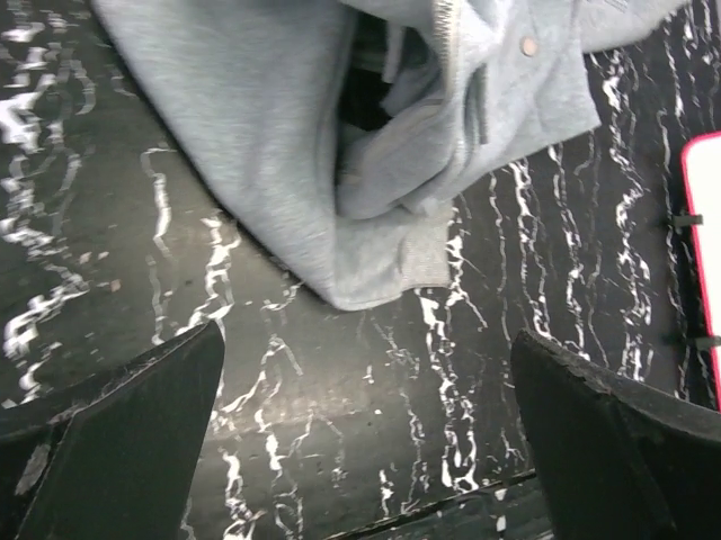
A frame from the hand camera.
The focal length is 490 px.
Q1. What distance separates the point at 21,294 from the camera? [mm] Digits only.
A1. 337

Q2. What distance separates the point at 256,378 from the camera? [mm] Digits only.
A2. 396

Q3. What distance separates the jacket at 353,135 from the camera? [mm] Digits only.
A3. 423

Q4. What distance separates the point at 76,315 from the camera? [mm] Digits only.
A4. 349

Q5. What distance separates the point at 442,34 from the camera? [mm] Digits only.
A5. 224

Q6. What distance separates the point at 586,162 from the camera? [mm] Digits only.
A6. 557

